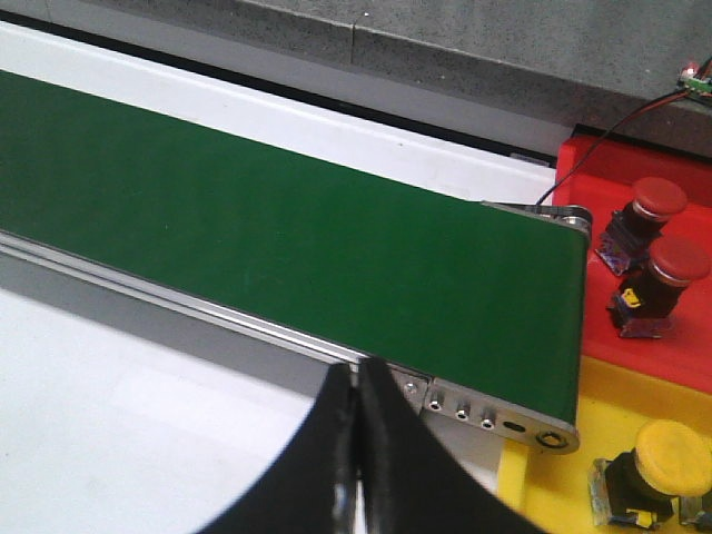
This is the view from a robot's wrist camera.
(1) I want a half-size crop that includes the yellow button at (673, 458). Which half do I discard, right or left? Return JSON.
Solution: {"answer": "left"}
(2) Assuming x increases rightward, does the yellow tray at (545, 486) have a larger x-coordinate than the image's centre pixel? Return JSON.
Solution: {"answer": "yes"}
